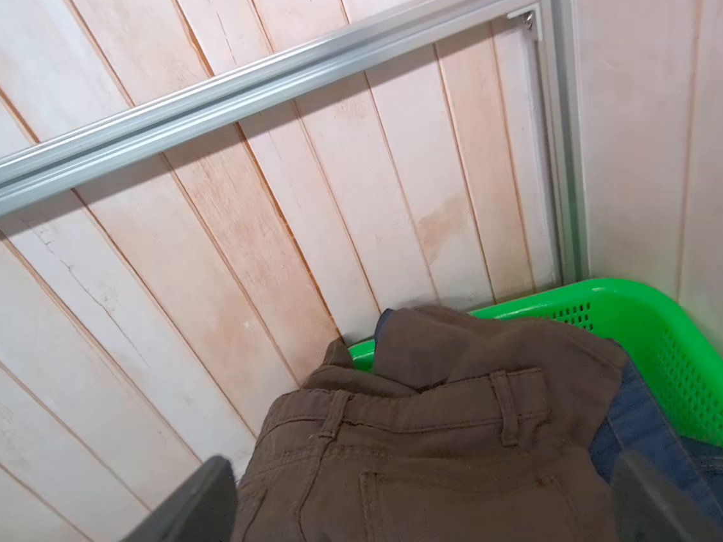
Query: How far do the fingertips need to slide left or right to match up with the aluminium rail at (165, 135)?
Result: 183 mm to the left
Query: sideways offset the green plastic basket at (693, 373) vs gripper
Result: 231 mm to the right
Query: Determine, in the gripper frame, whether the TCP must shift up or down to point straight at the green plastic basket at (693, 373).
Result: down
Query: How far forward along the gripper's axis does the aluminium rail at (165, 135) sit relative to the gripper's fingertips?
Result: 254 mm
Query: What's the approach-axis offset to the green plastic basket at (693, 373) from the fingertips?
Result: 208 mm
